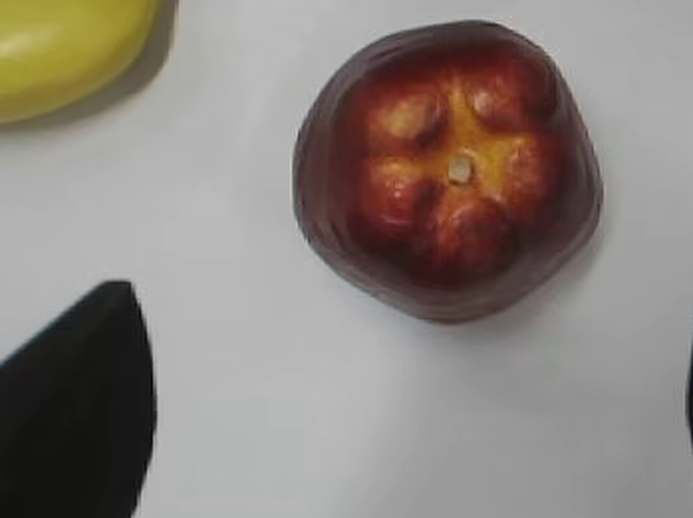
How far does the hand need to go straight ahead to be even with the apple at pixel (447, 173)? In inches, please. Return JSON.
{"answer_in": 2.4}

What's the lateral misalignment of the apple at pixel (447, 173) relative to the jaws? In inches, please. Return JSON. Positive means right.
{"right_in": 0.2}

